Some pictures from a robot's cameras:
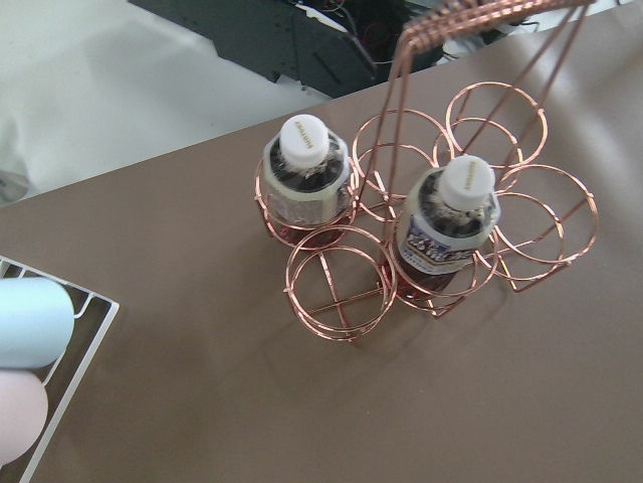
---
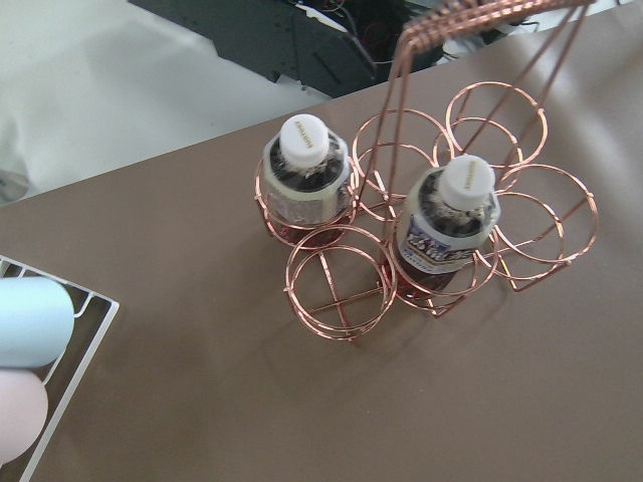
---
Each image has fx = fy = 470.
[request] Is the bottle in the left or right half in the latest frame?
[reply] right
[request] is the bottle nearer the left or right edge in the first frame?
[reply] right
